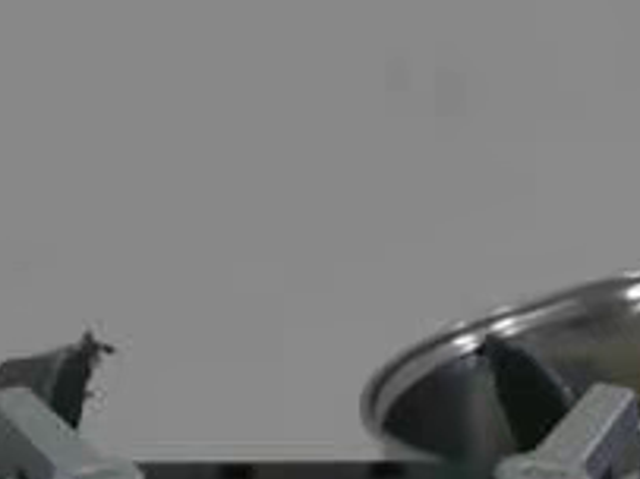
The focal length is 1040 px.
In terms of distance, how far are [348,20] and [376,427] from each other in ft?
1.090

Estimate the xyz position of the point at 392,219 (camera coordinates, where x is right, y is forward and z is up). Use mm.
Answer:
(43, 649, 14)

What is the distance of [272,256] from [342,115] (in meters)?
0.097

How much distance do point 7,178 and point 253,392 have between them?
0.660ft

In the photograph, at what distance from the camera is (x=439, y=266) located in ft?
2.151

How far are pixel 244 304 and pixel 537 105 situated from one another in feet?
0.715

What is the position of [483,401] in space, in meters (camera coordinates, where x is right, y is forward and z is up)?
(0.065, 0.437, -0.064)

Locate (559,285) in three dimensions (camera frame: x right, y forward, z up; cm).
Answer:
(14.7, 66.4, -2.7)

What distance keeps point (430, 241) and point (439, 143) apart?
0.061 metres

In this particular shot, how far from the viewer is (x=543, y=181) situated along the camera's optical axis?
25.72 inches

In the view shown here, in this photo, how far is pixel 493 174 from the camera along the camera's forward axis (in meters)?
0.650

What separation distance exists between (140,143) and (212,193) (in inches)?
2.13

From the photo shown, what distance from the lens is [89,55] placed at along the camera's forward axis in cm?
61.5

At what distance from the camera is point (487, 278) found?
0.660m

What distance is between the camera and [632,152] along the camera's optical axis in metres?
0.655

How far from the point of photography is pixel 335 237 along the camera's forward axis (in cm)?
64.7

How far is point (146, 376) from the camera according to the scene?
25.57 inches

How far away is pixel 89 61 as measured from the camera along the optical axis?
616 mm
